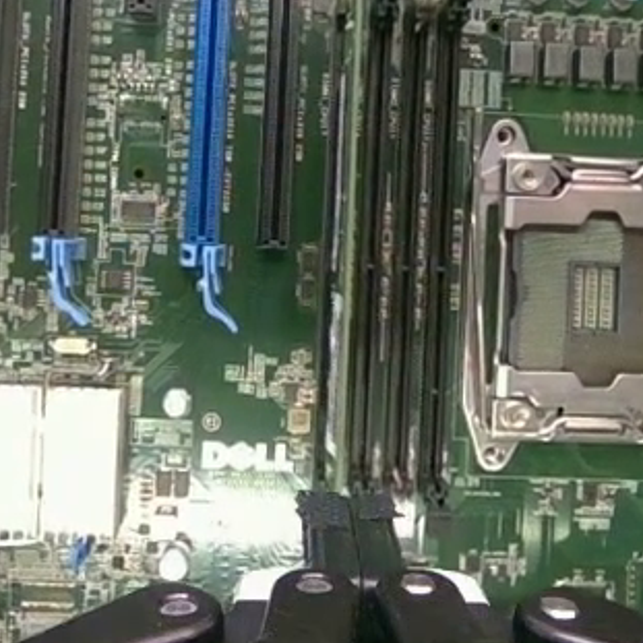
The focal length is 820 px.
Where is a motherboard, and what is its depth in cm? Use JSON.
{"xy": [373, 143], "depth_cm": 24.2}
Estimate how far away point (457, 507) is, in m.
0.24
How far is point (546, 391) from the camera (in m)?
0.24
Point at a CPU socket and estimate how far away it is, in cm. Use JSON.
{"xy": [596, 325], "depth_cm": 24.2}
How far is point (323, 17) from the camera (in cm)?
24.3
